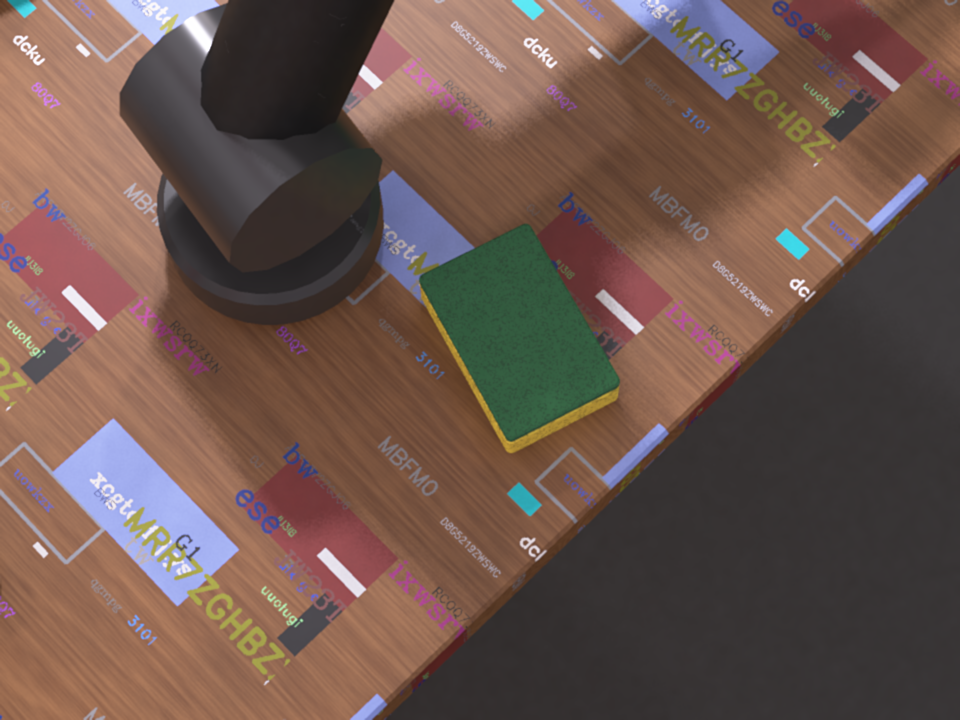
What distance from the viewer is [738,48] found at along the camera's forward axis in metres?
1.016

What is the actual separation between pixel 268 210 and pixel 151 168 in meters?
0.163

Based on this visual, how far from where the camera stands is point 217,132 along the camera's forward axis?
857 mm

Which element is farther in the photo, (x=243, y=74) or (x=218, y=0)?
(x=218, y=0)

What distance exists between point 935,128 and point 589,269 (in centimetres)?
18.5

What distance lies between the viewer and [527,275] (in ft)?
3.124

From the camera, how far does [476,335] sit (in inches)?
37.13

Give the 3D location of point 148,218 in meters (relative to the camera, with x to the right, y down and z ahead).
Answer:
(-0.161, -0.069, 0.992)

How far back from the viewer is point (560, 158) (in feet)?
3.277

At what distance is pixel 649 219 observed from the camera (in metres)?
0.988

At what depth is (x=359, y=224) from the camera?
951 millimetres

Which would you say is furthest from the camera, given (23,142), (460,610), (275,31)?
(23,142)

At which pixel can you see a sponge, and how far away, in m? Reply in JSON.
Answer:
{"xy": [519, 338], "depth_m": 0.942}

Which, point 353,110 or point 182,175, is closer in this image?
point 182,175

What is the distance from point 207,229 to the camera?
878mm

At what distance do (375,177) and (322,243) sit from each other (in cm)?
6.1

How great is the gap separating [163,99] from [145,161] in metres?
0.139

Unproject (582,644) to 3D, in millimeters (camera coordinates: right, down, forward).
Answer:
(80, 222, 1597)
